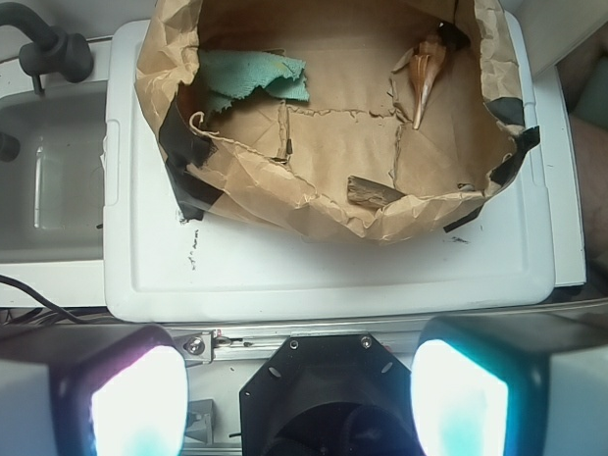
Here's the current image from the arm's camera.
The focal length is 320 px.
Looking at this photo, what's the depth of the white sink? 32.5 cm
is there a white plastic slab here yes
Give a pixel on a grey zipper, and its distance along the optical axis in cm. No grey zipper in view, so I can't say.
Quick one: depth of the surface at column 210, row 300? 28.3 cm
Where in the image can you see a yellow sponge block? The camera can't see the yellow sponge block from here.
